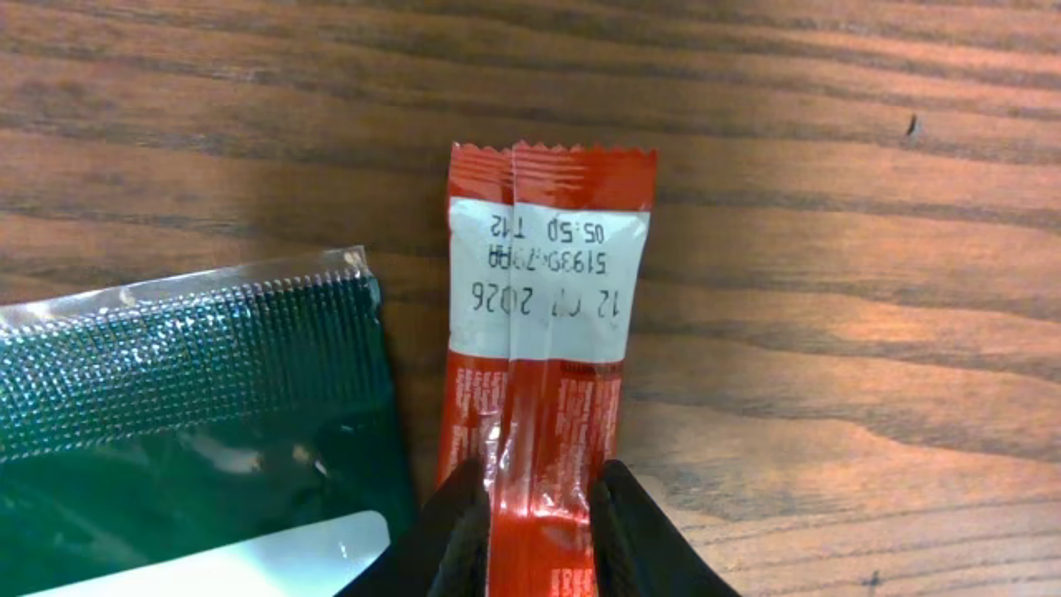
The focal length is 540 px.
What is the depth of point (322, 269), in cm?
8.8
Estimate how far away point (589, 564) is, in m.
0.095
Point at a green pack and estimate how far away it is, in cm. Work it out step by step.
Location: (183, 433)
Edge pixels: (165, 279), (208, 549)
Apparent size = sqrt((208 - 165)^2 + (549 - 279)^2) = 273 px
Actual size: about 4.4 cm
Depth = focal length * actual size / apparent size = 540 * 4.4 / 273 = 8.7 cm
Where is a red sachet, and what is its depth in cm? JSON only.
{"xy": [556, 315], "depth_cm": 8.8}
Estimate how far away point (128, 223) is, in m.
0.084
